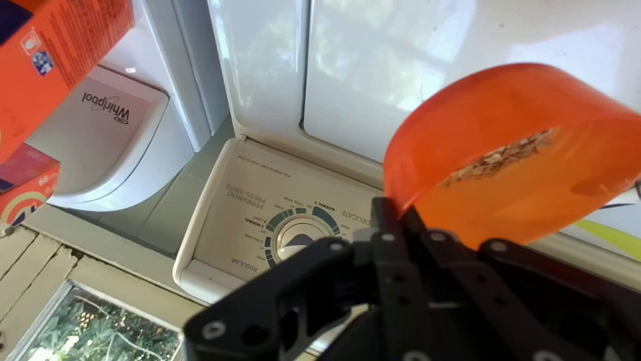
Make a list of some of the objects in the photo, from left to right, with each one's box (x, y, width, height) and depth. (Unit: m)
1. orange cardboard box: [0, 0, 134, 164]; 0.261 m
2. orange cardboard box: [0, 143, 60, 83]; 0.326 m
3. white Whirlpool appliance: [27, 0, 202, 212]; 0.429 m
4. white Whirlpool appliance: [174, 0, 467, 302]; 0.335 m

